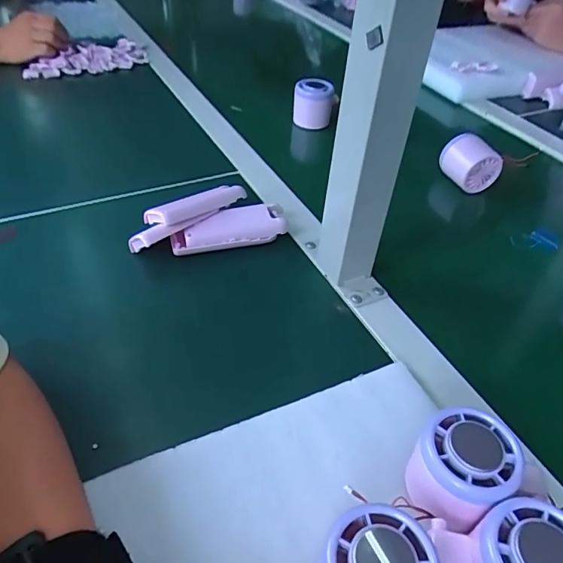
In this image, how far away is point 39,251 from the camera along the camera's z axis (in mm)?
718

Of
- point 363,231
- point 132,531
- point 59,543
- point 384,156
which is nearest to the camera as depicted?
point 59,543

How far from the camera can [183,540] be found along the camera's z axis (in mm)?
275

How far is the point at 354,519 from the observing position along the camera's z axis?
0.237 m

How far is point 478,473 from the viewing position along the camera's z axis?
0.256m

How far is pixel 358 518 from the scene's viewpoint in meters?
0.237

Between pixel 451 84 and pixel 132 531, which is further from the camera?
pixel 451 84

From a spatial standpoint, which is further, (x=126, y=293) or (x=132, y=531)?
(x=126, y=293)

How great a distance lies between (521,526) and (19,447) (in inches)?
10.64

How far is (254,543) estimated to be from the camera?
27.7 cm

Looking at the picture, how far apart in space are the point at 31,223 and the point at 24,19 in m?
0.370

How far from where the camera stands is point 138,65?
840 mm

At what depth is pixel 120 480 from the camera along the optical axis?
0.296m

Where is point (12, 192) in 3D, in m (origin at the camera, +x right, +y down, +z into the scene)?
(-0.617, -0.204, 1.077)

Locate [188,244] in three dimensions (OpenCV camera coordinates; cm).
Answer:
(-9.2, -3.7, 46.4)

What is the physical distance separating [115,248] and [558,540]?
2.095ft

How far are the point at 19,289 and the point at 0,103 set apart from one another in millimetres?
389

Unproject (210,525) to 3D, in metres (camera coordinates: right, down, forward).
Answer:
(-0.043, 0.146, 0.282)

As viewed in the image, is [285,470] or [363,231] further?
[363,231]

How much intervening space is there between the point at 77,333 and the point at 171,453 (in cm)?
56.8

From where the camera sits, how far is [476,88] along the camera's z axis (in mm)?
815

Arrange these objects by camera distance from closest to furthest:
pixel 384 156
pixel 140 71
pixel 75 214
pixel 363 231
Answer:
pixel 384 156, pixel 363 231, pixel 75 214, pixel 140 71

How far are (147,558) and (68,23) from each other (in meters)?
1.186
